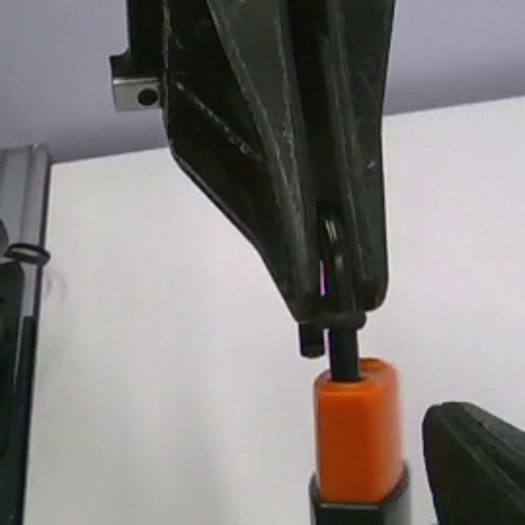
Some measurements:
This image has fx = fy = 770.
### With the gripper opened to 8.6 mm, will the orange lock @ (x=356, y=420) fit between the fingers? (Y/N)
N

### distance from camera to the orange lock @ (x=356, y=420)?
16.7 cm

